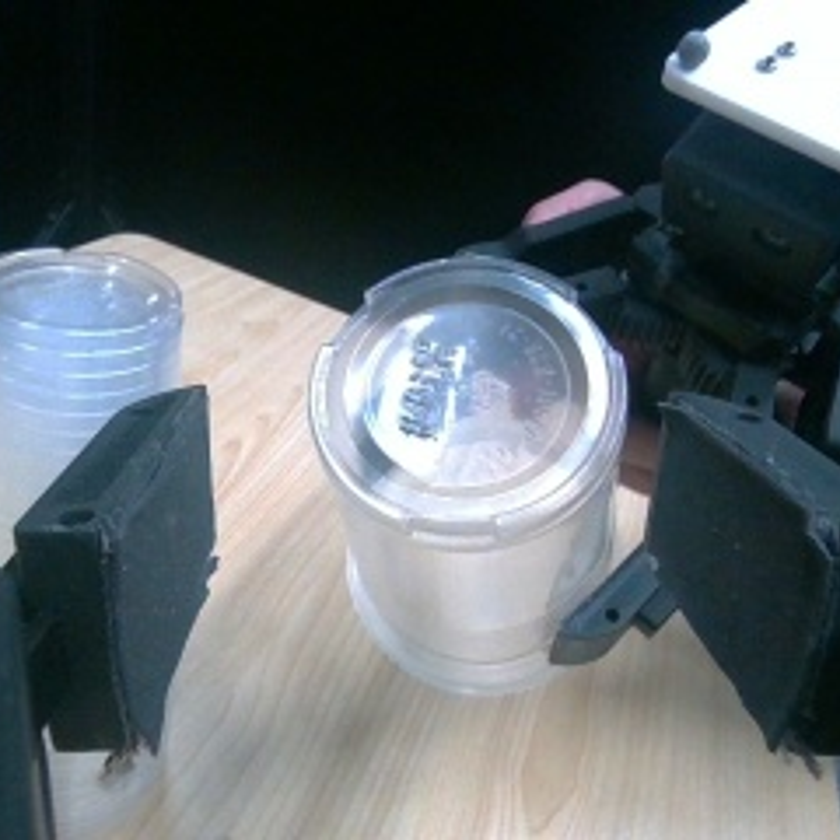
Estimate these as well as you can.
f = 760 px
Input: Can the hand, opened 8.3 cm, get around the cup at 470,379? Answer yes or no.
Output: yes
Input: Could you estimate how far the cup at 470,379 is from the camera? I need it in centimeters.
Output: 12.1 cm
